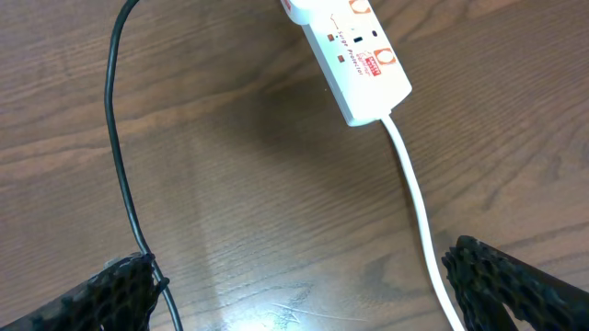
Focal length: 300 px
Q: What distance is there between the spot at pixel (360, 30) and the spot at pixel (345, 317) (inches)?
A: About 10.0 inches.
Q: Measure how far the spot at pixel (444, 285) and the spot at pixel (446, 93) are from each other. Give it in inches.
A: About 9.8 inches.
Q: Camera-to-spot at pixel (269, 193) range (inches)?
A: About 10.6 inches.
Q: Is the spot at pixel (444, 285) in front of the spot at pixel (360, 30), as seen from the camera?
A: Yep.
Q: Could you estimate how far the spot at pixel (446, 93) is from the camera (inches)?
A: About 11.4 inches.
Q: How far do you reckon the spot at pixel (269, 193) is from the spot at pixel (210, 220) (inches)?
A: About 2.2 inches.
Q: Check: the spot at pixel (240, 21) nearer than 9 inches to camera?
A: Nope.
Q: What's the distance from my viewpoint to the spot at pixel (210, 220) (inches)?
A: About 10.4 inches.
